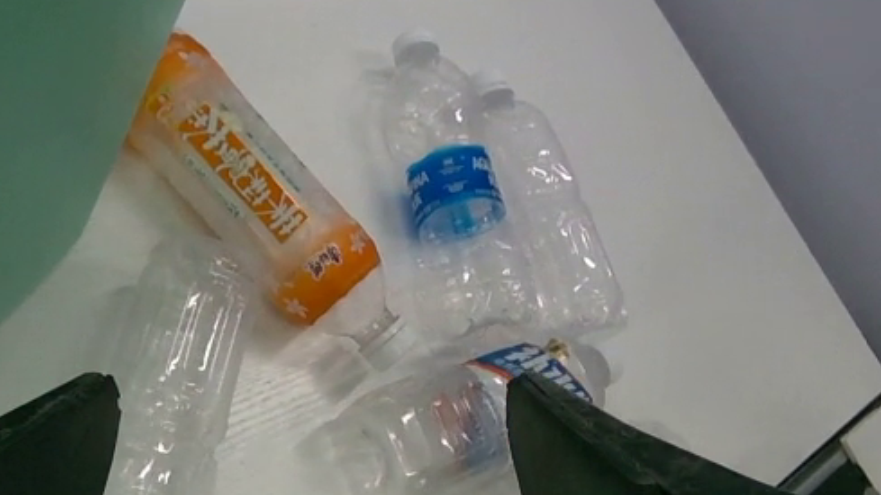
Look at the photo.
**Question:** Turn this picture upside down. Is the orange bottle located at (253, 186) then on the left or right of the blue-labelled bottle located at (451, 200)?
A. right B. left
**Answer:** A

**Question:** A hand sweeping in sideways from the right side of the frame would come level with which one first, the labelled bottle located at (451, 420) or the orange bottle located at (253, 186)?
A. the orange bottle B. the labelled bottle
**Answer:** B

